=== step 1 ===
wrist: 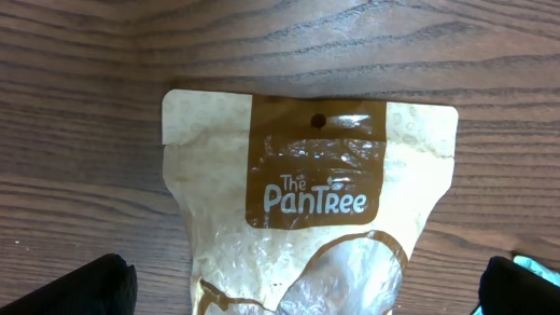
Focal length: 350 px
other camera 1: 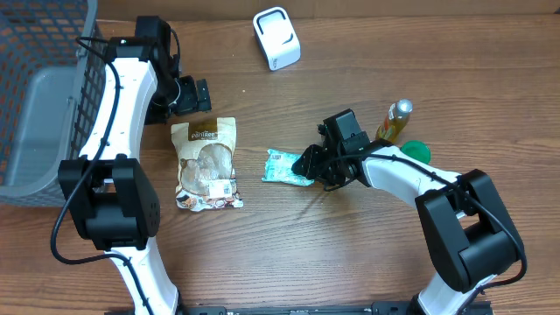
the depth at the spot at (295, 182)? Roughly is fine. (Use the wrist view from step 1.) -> 173 millimeters
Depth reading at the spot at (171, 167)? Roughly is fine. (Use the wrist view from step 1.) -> 179 millimeters
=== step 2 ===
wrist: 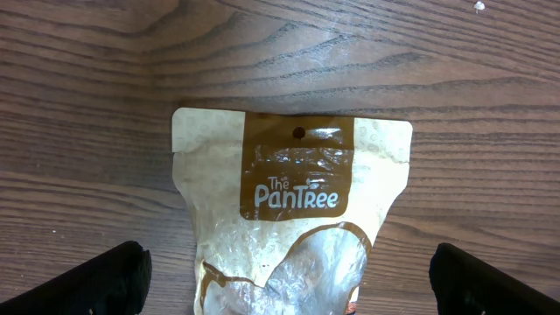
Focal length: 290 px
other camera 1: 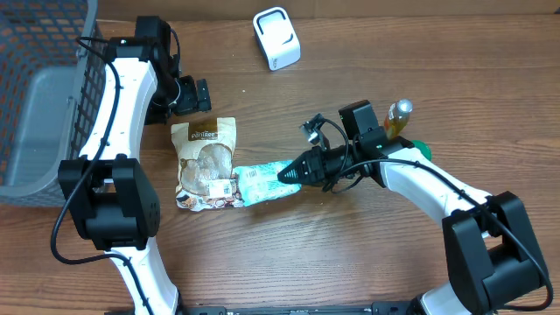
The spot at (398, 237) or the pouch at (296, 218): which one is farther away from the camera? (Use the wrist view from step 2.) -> the spot at (398, 237)
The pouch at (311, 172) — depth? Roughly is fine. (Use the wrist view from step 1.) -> 173 millimeters
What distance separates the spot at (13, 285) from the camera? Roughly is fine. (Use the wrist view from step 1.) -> 219 millimeters
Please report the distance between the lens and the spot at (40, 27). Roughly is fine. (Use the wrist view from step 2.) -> 158 millimeters
